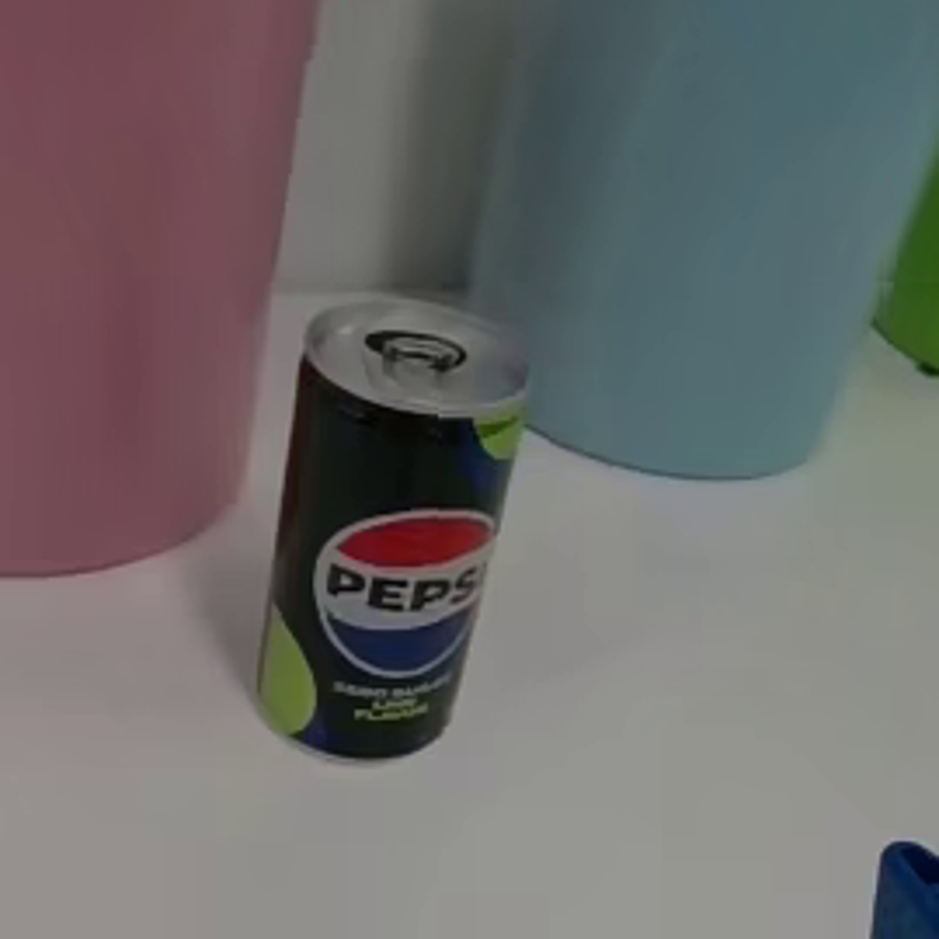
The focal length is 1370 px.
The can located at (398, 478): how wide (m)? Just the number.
0.050
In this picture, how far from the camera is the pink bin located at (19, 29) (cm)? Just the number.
30.4
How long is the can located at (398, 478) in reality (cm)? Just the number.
11.3
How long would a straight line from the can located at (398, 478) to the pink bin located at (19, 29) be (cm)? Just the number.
13.1
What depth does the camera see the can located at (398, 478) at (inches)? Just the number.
11.7
